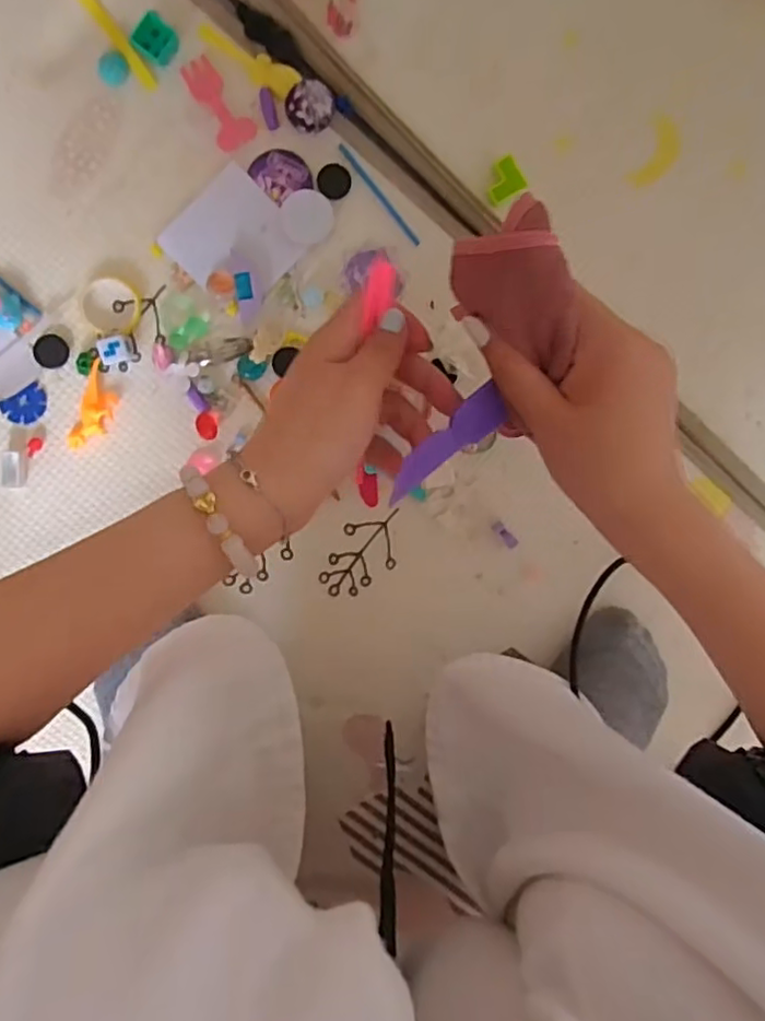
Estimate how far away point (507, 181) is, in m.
0.42
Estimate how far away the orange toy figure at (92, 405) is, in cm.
42.1
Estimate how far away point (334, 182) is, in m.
0.41
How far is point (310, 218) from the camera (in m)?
0.41
